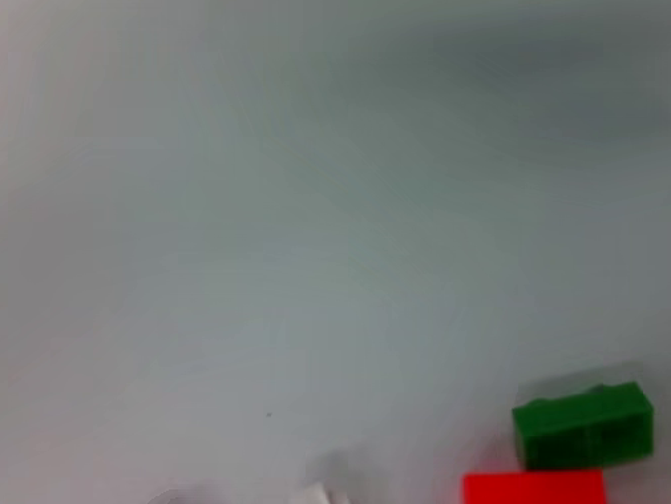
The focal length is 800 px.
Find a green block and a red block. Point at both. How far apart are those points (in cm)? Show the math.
Green block: pixel (583, 424), depth ≈ 18.7 cm
Red block: pixel (534, 498), depth ≈ 18.1 cm
Gap across the image ≈ 1.9 cm
Depth gap = 18.7 − 18.1 = 0.6 cm
Distance = √(gap across the image² + depth gap²) = √(1.9² + 0.6²) = 2.0 cm
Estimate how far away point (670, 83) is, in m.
0.242
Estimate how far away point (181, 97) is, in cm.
25.1
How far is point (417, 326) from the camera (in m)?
0.214
